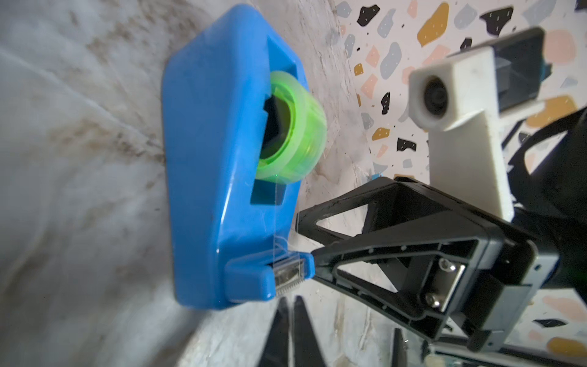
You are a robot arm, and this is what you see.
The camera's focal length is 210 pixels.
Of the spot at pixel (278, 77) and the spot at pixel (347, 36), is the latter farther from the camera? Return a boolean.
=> True
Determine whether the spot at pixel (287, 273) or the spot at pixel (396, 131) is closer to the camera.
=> spot at pixel (287, 273)
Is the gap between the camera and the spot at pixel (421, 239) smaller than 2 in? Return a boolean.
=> False
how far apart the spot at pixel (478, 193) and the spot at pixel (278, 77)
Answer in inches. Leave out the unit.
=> 4.9
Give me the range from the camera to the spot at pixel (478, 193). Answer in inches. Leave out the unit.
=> 4.6
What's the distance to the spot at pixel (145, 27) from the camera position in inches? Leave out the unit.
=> 3.6
